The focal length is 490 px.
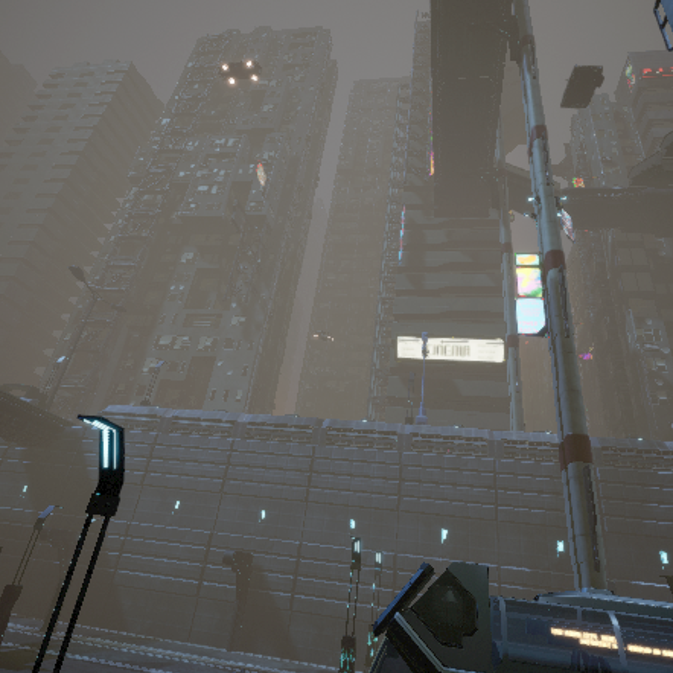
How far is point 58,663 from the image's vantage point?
608 centimetres

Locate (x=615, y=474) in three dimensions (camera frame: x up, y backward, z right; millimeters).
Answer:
(-8274, -30377, 17131)

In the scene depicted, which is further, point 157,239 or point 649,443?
point 157,239

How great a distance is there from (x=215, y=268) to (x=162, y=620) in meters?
39.8

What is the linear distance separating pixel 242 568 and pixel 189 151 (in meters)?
56.8

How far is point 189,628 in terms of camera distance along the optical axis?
31.6 meters

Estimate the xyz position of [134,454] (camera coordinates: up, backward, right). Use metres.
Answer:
(-8.34, -36.91, -14.62)

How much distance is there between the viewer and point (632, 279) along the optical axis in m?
47.5

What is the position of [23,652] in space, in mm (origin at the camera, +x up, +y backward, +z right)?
(-13463, -22986, -13485)

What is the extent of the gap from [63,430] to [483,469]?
3105 centimetres

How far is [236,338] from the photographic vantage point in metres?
56.5

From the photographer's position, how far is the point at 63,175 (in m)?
75.3

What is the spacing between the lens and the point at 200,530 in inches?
1329

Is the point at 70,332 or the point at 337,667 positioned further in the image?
the point at 70,332

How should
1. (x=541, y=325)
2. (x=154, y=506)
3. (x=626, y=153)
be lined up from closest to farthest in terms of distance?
1. (x=541, y=325)
2. (x=154, y=506)
3. (x=626, y=153)

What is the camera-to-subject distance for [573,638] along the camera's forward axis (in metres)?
7.84

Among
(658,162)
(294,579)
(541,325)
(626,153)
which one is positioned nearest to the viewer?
(541,325)

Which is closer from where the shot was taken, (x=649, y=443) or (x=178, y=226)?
(x=649, y=443)

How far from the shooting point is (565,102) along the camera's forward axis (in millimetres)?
33380

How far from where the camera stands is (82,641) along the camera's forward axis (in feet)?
90.0

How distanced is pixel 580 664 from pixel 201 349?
51.5 meters

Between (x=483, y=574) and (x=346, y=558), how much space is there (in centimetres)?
2467

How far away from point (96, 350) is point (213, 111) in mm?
43372
